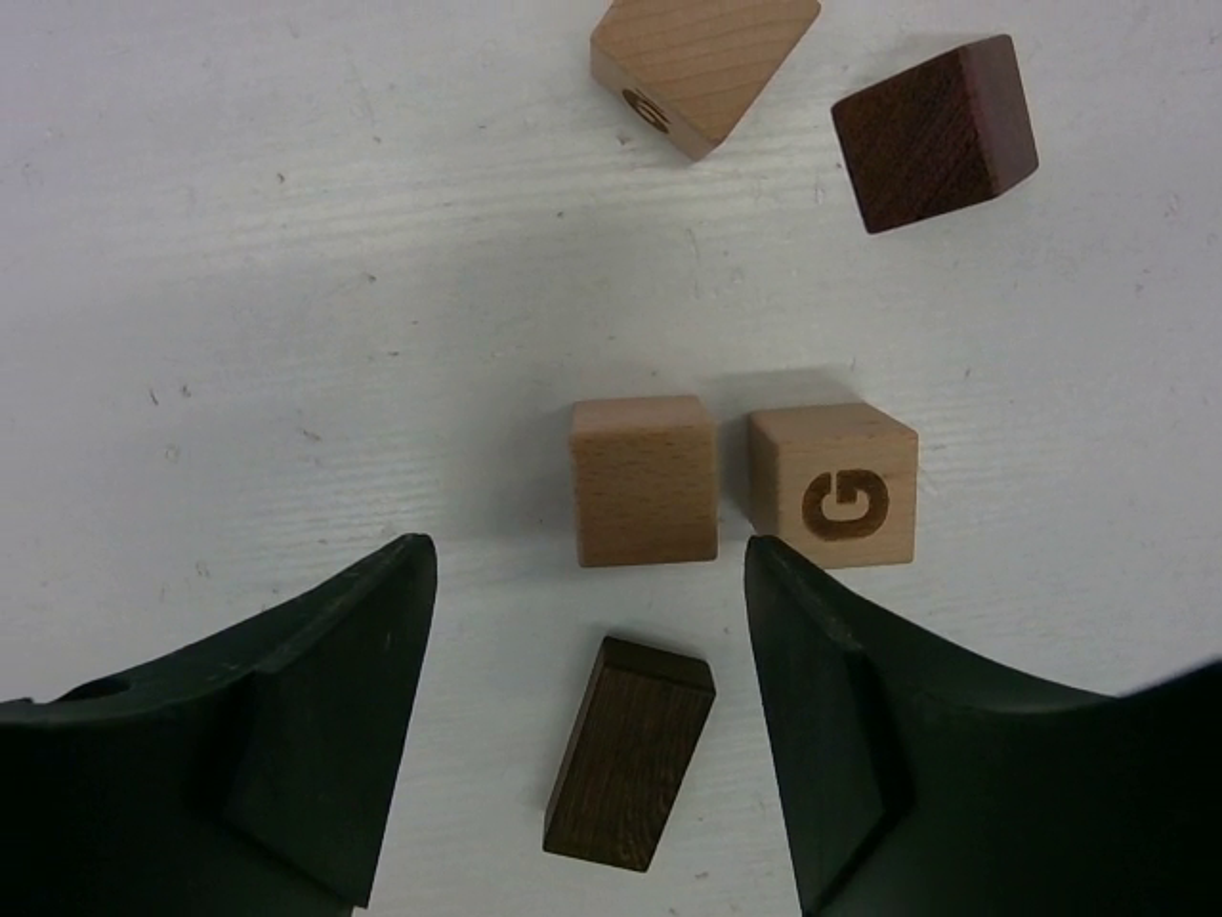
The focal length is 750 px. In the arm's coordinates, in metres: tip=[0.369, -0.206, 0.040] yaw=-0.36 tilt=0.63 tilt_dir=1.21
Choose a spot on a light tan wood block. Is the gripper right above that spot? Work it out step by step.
Light tan wood block: at (690, 62)
Going straight down, the gripper lands at: (584, 567)
Gap right in the picture ≈ 0.019 m
Gap up in the picture ≈ 0.098 m
Picture right, in the arm's axes = (cos(yaw), sin(yaw)) = (cos(-0.36), sin(-0.36)) = (0.936, -0.352)
Picture up, in the arm's axes = (-sin(yaw), cos(yaw)) = (0.352, 0.936)
Move = gap right × picture right + gap up × picture up = 0.019 × (0.936, -0.352) + 0.098 × (0.352, 0.936) = (0.052, 0.085) m
Target = tip + move = (0.369, -0.206) + (0.052, 0.085) = (0.421, -0.121) m
Length of the move = √(0.052² + 0.085²) = 0.100 m
Lined up (within 0.02 m)? 0.100 ≥ 0.02, so no
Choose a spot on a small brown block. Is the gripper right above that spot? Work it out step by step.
Small brown block: at (646, 705)
Going straight down, the gripper lands at: (584, 567)
Gap right in the picture ≈ 0.014 m
Gap up in the picture ≈ -0.044 m
Picture right, in the arm's axes = (cos(yaw), sin(yaw)) = (cos(-0.36), sin(-0.36)) = (0.936, -0.352)
Picture up, in the arm's axes = (-sin(yaw), cos(yaw)) = (0.352, 0.936)
Move = gap right × picture right + gap up × picture up = 0.014 × (0.936, -0.352) + (-0.044) × (0.352, 0.936) = (-0.002, -0.046) m
Target = tip + move = (0.369, -0.206) + (-0.002, -0.046) = (0.367, -0.252) m
Length of the move = √((-0.002)² + (-0.046)²) = 0.046 m
Lined up (within 0.02 m)? 0.046 ≥ 0.02, so no
